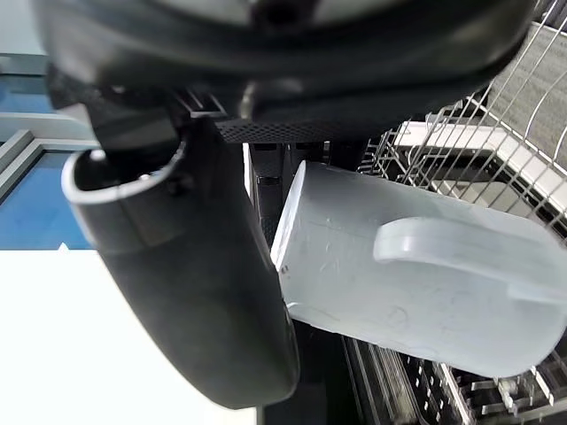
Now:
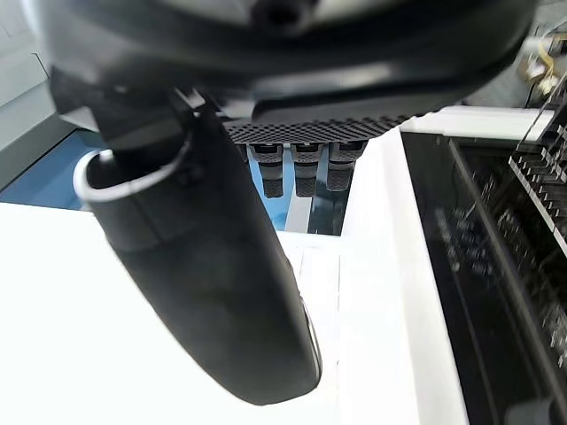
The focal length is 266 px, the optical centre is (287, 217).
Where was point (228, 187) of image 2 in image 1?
on the gripper
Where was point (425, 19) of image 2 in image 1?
on the gripper
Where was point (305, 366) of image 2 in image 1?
on the gripper
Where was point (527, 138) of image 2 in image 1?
hidden
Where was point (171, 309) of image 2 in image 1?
on the gripper
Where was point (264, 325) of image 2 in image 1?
on the gripper
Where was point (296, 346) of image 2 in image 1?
on the gripper
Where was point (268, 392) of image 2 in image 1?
on the gripper
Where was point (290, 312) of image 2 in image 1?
on the gripper
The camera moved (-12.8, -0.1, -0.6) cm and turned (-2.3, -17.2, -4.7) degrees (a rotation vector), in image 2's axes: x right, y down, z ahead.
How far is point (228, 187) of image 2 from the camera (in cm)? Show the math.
Match in image 1: it moves with the camera, so can't triangulate
Depth by eye ≈ 5.5 cm
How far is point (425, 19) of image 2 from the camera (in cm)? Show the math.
Match in image 1: it moves with the camera, so can't triangulate
Depth by eye ≈ 3.9 cm
